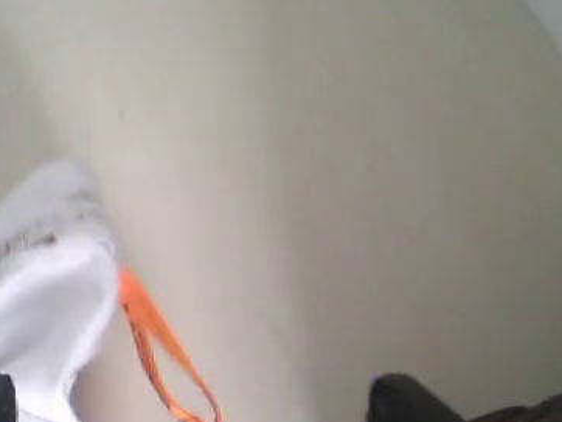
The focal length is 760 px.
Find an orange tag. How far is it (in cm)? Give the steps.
Position in the image: (146, 320)
Endpoints: (145, 372), (182, 348)
Size in the image = √((182 − 145)² + (372 − 348)²) = 44 px
Real size ≈ 1.4 cm
Depth = focal length × real size ÷ size in the image = 760 × 1.4 ÷ 44 = 24.2 cm
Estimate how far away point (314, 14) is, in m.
0.330
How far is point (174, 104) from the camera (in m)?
0.283
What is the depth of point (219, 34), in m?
0.307
